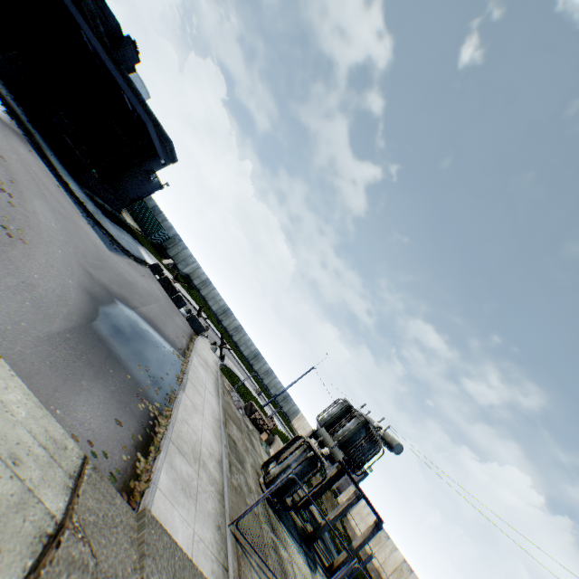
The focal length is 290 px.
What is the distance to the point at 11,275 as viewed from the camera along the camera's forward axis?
6.54 m

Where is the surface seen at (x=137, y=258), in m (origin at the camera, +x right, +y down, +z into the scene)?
(-11.49, -2.37, 21.95)

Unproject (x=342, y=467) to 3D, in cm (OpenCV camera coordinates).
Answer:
(304, 1022, 1664)

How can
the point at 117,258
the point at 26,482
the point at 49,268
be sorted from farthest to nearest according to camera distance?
1. the point at 117,258
2. the point at 49,268
3. the point at 26,482

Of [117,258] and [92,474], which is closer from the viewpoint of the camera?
[92,474]

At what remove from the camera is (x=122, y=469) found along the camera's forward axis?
5.84 metres

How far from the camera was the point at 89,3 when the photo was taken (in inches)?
725

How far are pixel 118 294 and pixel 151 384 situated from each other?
4917mm

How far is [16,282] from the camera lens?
6551 mm

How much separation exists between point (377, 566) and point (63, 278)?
37733 millimetres

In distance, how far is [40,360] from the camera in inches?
223

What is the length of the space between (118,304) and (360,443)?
15.9 m

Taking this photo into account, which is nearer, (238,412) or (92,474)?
(92,474)

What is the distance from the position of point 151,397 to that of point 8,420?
226 inches

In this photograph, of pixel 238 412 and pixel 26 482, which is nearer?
pixel 26 482

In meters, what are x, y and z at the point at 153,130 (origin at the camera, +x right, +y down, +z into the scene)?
(-8.93, -10.41, 18.98)

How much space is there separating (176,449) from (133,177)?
24.3 meters

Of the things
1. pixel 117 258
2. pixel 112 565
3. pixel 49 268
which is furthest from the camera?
pixel 117 258

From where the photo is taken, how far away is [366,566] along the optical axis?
30625 millimetres

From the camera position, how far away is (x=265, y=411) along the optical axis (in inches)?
1361

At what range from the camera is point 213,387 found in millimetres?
17141

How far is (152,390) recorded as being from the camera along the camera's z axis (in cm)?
955

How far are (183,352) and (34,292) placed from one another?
1035cm
